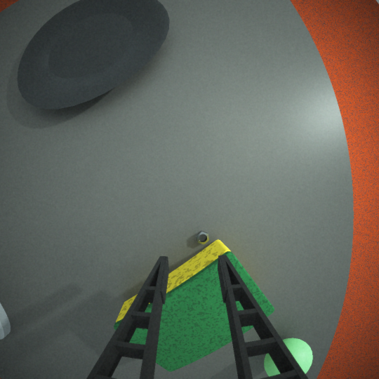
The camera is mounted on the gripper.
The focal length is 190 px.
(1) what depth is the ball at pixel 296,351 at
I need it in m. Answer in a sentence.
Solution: From the lens, the ball at pixel 296,351 is about 0.125 metres away.
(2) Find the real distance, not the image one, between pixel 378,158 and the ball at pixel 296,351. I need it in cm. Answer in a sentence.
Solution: In the real scene, pixel 378,158 and the ball at pixel 296,351 are separated by 146.7 centimetres, point to point.
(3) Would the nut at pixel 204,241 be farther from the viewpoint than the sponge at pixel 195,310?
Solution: Yep
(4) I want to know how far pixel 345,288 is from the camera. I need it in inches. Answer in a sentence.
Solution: Relative to the camera, pixel 345,288 sits at a depth of 6.8 inches.
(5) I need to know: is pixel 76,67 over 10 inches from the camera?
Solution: Nope
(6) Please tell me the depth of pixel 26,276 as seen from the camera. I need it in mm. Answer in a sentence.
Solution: The z-distance from the camera to pixel 26,276 is 142 millimetres.
